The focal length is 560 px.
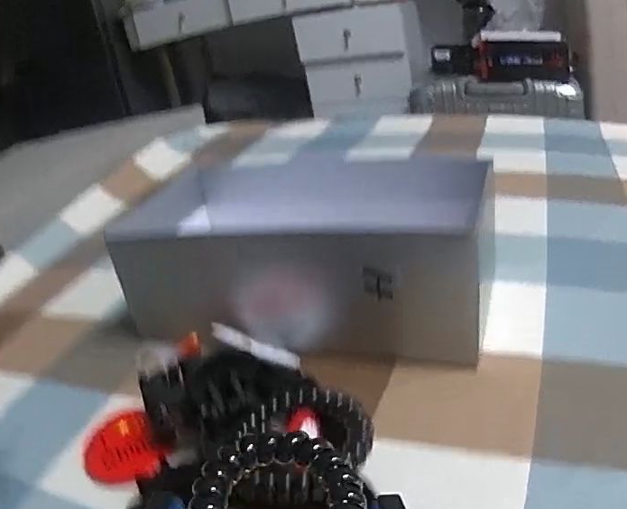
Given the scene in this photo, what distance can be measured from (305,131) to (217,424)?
51.9 centimetres

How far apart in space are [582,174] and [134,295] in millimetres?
360

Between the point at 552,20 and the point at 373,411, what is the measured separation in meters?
2.061

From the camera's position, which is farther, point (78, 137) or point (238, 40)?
point (238, 40)

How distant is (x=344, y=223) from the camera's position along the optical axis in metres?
0.328

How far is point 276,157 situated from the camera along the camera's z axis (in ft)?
1.934

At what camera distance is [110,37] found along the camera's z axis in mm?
1875

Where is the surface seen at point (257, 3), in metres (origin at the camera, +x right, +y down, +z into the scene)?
(-0.164, -0.819, 1.658)

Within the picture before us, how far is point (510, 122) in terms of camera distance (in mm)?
591

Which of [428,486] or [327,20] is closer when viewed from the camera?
[428,486]

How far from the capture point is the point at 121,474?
19.8 cm

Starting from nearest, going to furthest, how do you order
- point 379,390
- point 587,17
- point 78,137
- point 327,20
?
1. point 379,390
2. point 78,137
3. point 587,17
4. point 327,20

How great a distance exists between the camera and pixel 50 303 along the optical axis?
0.367 meters

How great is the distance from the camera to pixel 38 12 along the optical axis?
73.02 inches

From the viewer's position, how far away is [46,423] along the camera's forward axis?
0.795 ft

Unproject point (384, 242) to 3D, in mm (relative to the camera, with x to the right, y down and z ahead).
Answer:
(28, -5, 218)

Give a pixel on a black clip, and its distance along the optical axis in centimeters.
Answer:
[229, 381], 20.0 centimeters

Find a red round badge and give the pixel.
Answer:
(121, 449)

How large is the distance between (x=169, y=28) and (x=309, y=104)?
579mm
